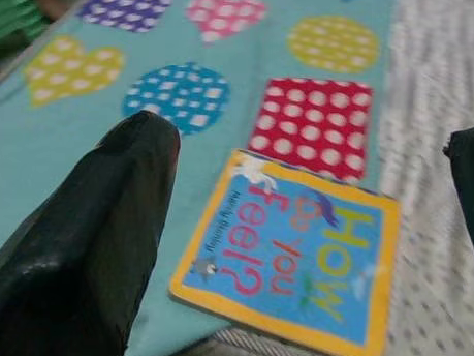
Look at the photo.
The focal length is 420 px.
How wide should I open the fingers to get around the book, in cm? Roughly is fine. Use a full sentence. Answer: In reality, the book is 19 cm wide.
